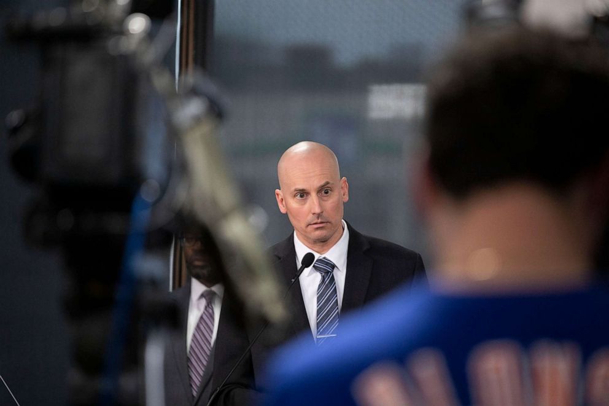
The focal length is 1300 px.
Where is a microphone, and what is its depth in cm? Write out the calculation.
Location: (302, 266)
Endpoints: (208, 405), (312, 253)
Size in pixels = √((312 - 208)² + (405 - 253)²) = 184 px
Actual size ≈ 37.8 cm
Depth = focal length × actual size / size in pixels = 1300 × 37.8 / 184 = 267.1 cm
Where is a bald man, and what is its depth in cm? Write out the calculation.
Location: (333, 255)
Endpoints: (258, 401), (335, 156)
Size in pixels = √((335 - 258)² + (401 - 156)²) = 257 px
Actual size ≈ 60.2 cm
Depth = focal length × actual size / size in pixels = 1300 × 60.2 / 257 = 304.5 cm
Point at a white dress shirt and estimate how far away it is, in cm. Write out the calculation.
Location: (315, 276)
Endpoints: (314, 336), (343, 220)
Size in pixels = √((343 - 314)² + (336 - 220)²) = 120 px
Actual size ≈ 27.8 cm
Depth = focal length × actual size / size in pixels = 1300 × 27.8 / 120 = 301.2 cm
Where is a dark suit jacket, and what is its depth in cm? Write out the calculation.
Location: (359, 287)
Endpoints: (223, 390), (403, 247)
Size in pixels = √((403 - 223)² + (390 - 247)²) = 230 px
Actual size ≈ 53.5 cm
Depth = focal length × actual size / size in pixels = 1300 × 53.5 / 230 = 302.4 cm
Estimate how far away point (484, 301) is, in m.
1.51
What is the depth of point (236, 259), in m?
1.84
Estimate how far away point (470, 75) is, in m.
1.53
